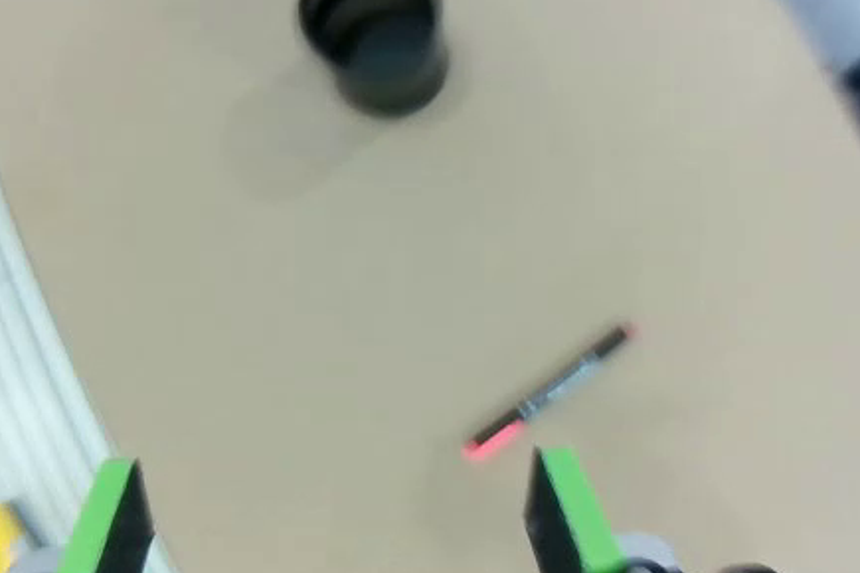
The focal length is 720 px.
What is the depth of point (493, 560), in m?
0.45
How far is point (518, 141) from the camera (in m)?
0.46
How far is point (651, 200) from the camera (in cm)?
44.2
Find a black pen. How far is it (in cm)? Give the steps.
Pixel: (584, 368)
Edges: (466, 457), (631, 331)
Size in the image = √((631 − 466)² + (457 − 331)²) = 208 px
Actual size ≈ 13.4 cm
Depth = focal length × actual size ÷ size in the image = 720 × 13.4 ÷ 208 = 46.4 cm
